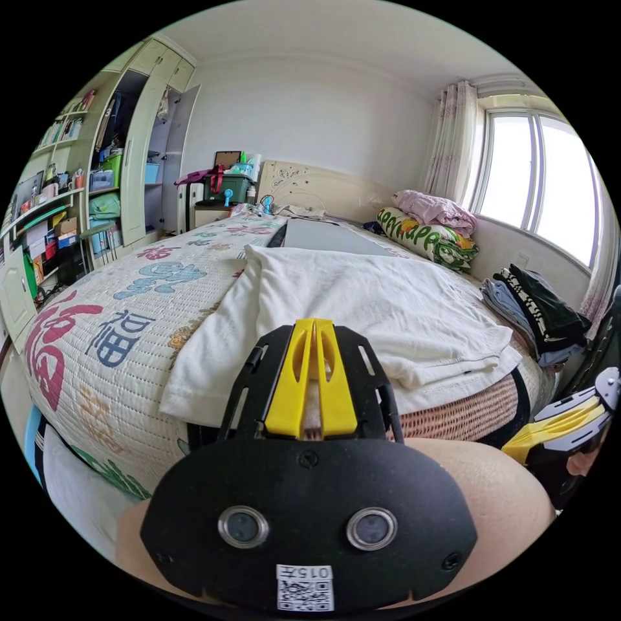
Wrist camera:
Input: 20 centimetres — is the spot at pixel x=457, y=338 closer than that to the camera?
Output: No
Input: I need to know which of the spot at pixel x=297, y=224 and the spot at pixel x=253, y=303 is farther from the camera.
Output: The spot at pixel x=297, y=224
Input: Does the spot at pixel x=263, y=330 lie beyond 10 centimetres of the camera?
Output: Yes
